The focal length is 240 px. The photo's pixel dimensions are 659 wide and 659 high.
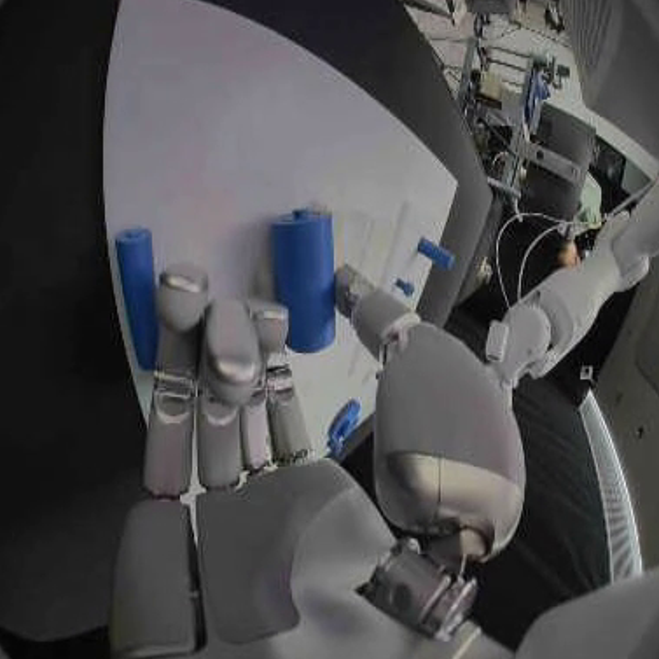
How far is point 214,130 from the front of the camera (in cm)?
8.0

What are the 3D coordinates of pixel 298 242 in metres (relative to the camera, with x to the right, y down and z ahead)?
(-0.015, -0.034, 0.110)

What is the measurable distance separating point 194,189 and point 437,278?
415 mm

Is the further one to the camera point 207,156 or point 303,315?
point 303,315

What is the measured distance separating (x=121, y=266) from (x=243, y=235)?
6.3 centimetres

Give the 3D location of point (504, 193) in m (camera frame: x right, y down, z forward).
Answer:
(0.900, -0.547, 0.928)

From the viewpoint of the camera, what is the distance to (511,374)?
1.153ft

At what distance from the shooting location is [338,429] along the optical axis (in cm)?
33.2

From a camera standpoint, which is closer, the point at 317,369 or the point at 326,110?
the point at 326,110

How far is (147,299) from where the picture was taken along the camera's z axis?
0.07 meters

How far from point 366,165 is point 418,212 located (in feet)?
0.36

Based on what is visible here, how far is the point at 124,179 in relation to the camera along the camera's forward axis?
0.203 feet

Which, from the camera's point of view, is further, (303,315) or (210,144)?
(303,315)

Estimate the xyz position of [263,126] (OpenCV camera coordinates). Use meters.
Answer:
(-0.031, -0.079, 0.094)

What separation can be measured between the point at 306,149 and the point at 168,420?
127 millimetres

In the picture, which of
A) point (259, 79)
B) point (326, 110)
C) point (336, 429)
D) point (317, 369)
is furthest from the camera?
point (336, 429)

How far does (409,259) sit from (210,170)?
23.4cm

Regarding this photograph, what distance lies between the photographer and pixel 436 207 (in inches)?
10.53

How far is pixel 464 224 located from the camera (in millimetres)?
405

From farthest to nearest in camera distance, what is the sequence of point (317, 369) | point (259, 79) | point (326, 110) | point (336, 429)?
point (336, 429) > point (317, 369) > point (326, 110) > point (259, 79)

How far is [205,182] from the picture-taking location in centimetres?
8.8

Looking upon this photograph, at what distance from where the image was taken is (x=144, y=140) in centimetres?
6.1

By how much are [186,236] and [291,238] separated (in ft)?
0.17
